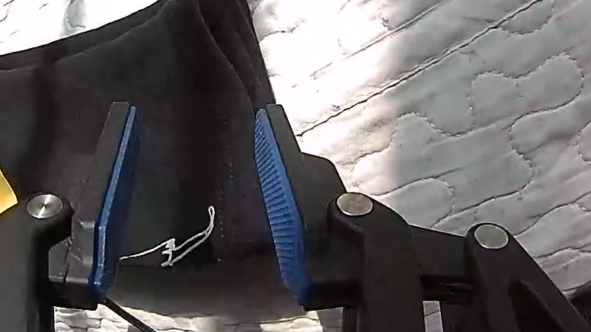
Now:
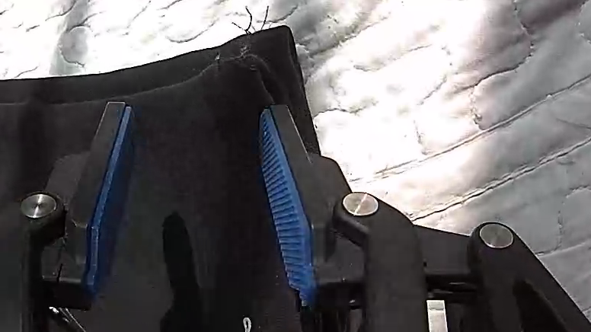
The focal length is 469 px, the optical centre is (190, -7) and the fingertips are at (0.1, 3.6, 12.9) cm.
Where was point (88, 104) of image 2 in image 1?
[85, 55]
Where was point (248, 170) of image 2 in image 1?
[208, 92]
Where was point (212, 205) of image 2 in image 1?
[180, 127]
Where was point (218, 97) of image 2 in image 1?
[184, 33]
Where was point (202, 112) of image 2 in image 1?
[173, 48]
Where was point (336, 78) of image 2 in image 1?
[274, 6]
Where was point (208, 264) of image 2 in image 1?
[178, 173]
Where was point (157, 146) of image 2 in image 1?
[137, 82]
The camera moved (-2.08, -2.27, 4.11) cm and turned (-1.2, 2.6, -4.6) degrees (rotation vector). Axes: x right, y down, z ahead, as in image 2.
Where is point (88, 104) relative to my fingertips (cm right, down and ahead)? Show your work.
In image 1: (85, 55)
Lens distortion: small
Corrected for the turn = (85, 55) rotated by (1.2, -2.6, 4.6) degrees = (58, 36)
Parallax in y = 36 - 104 = -68 px
Pixels from centre = 36 - (-7) = 43 px
Depth = (focal length * move down - pixels from centre * move ahead) / parallax = (469 * (-2.27) - 43 * 4.11) / (-68) = (-1064.63 - 176.73) / (-68) = -1241.36 / (-68) = 18.3 cm
Right of the camera ~ -4.1 cm
Down from the camera ~ 4.5 cm
From the fingertips = (right, down, depth) - fingertips = (-4.1, 4.5, 18.3) - (0.1, 3.6, 12.9) = (-4.2, 0.9, 5.4) cm
If I closed now, would that point be between the fingertips? no
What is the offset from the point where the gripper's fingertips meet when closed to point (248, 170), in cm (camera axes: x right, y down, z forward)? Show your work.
In image 1: (208, 92)
Lens distortion: too large to triangulate
Depth ~ 12.8 cm
Right of the camera ~ 1.7 cm
Down from the camera ~ 5.1 cm
From the fingertips = (right, down, depth) - fingertips = (1.7, 5.1, 12.8) - (0.1, 3.6, 12.9) = (1.6, 1.5, -0.1) cm
If I closed now, would that point be between the fingertips? maybe
